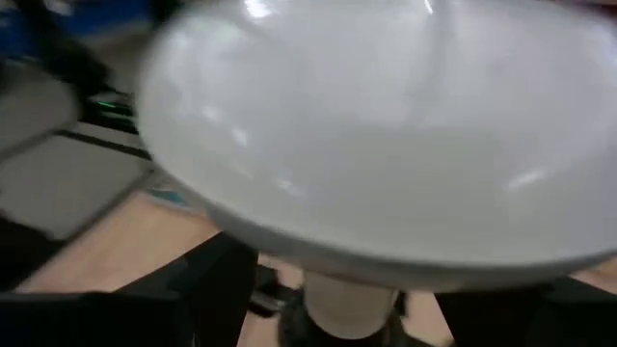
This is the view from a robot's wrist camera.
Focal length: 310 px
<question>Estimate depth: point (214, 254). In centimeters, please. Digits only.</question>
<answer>7.4</answer>
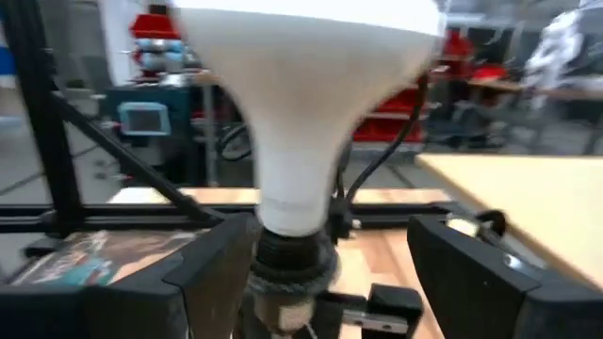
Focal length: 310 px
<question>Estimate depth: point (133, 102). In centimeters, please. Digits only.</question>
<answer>213.3</answer>
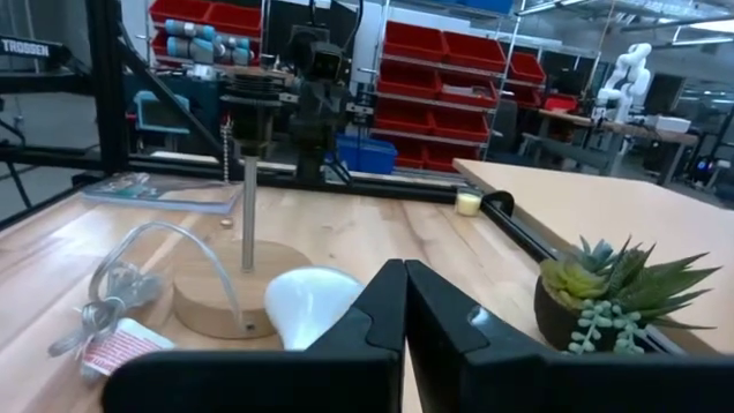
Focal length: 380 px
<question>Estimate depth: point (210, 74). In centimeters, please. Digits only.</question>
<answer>235.6</answer>
